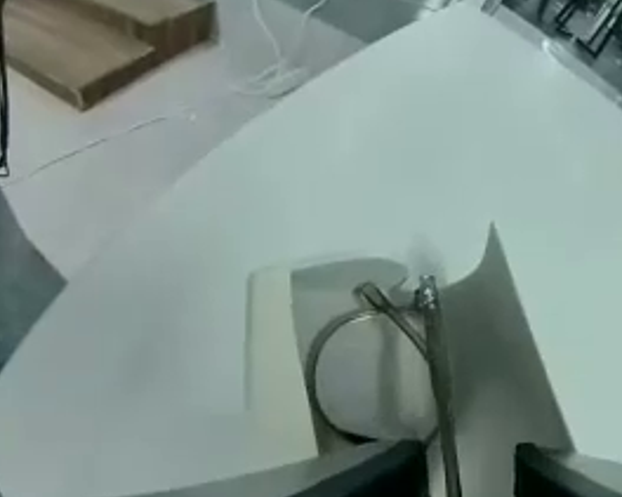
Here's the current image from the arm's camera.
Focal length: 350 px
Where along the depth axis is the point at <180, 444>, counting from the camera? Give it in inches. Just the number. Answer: 5.2
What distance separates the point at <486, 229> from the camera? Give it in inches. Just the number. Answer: 7.9
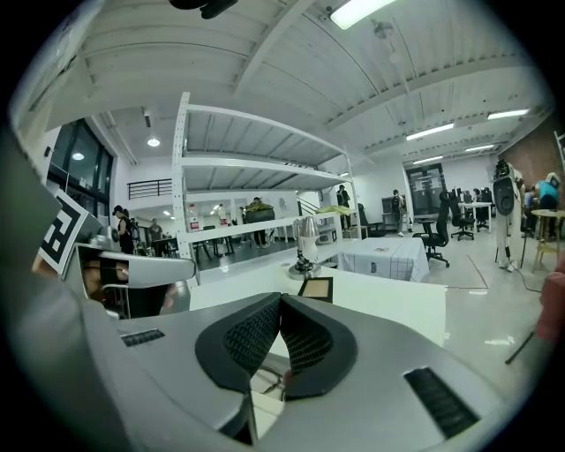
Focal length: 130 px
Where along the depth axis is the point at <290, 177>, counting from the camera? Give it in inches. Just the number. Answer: 50.1
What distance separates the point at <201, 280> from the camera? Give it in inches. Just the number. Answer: 35.6
